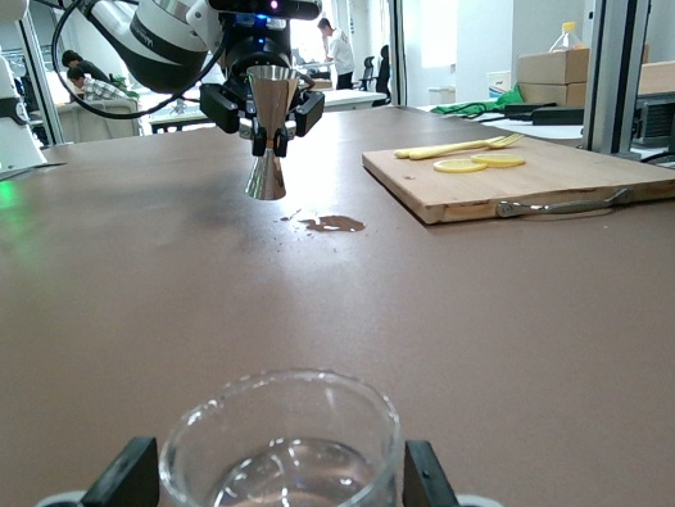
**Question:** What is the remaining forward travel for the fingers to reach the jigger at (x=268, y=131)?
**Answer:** 11.9 in from the fingertips.

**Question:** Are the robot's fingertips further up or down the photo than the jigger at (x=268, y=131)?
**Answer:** The robot's fingertips are further down in the photo.

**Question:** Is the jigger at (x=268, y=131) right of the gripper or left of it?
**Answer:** Left!

